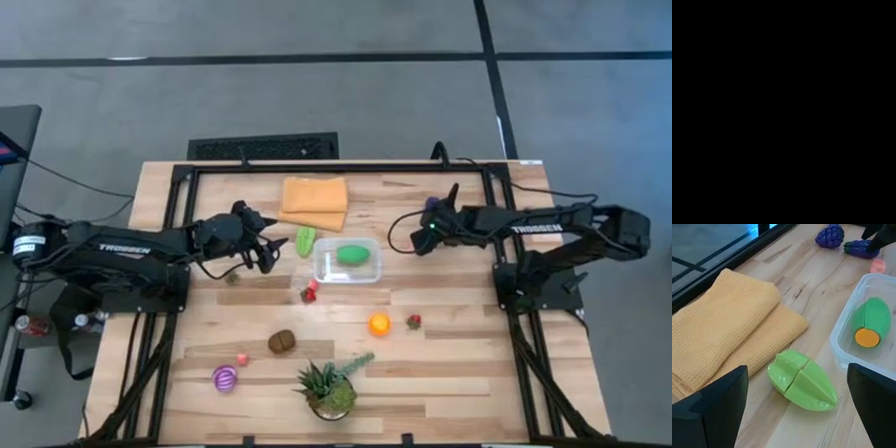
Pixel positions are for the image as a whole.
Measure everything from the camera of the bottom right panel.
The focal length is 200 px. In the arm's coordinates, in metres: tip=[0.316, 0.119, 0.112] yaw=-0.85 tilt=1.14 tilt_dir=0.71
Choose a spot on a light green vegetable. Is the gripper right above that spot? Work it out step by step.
Light green vegetable: pixel (804, 381)
Going straight down, the gripper lands at: (786, 444)
Error right in the picture ≈ 0.018 m
Error up in the picture ≈ 0.048 m
Picture right, in the arm's axes = (cos(yaw), sin(yaw)) = (cos(-0.85), sin(-0.85)) = (0.660, -0.751)
Picture up, in the arm's axes = (-sin(yaw), cos(yaw)) = (0.751, 0.660)
Move = error right × picture right + error up × picture up = 0.018 × (0.660, -0.751) + 0.048 × (0.751, 0.660) = (0.048, 0.018) m
New position = tip + move = (0.316, 0.119) + (0.048, 0.018) = (0.364, 0.137) m
Distance to move = √(0.048² + 0.018²) = 0.051 m
Lined up (within 0.02 m)? 0.051 ≥ 0.02, so no
